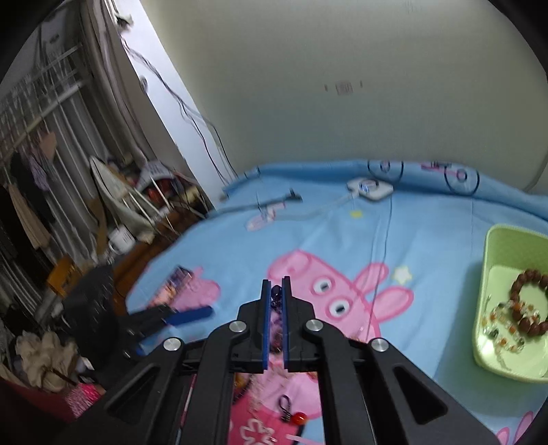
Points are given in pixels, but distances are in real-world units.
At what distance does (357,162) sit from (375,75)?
192 millimetres

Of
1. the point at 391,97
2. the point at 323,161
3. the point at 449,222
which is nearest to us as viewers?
the point at 449,222

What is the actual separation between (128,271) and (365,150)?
86.3 centimetres

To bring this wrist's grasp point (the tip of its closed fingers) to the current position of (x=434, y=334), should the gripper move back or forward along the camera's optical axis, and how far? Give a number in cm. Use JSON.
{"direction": "forward", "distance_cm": 2.2}

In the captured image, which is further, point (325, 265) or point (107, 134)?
point (107, 134)

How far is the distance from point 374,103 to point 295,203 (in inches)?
10.90

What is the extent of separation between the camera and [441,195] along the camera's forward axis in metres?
0.28

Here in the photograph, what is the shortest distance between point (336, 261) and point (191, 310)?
8.13 inches

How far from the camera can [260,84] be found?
42.7 cm

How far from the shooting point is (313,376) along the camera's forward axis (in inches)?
7.17

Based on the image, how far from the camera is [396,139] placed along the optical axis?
1.048 feet

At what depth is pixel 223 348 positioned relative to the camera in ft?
0.21

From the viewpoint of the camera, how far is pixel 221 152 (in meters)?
0.76

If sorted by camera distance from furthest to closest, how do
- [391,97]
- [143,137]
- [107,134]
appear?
[107,134] > [143,137] > [391,97]

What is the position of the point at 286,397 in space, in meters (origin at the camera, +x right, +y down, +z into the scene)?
(0.011, 0.173, 0.172)

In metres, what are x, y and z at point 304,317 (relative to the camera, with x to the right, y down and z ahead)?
(0.012, 0.037, 0.087)

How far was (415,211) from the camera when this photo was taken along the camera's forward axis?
0.29 m

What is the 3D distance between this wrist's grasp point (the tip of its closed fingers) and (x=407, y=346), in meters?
0.16

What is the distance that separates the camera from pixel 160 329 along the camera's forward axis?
0.20 m

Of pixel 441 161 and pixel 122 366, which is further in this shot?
pixel 441 161

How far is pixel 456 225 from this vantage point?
0.23 m

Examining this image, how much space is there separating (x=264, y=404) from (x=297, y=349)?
7.02 inches

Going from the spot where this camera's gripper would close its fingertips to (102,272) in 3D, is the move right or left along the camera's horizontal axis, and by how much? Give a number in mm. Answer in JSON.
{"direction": "left", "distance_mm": 175}

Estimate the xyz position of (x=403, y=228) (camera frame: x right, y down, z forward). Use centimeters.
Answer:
(19.4, -0.8, 27.9)

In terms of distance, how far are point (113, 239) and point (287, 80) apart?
0.80 metres

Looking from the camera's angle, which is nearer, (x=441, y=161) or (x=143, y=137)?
(x=441, y=161)

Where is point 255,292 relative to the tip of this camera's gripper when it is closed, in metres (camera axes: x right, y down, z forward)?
(-0.032, 0.054, 0.182)
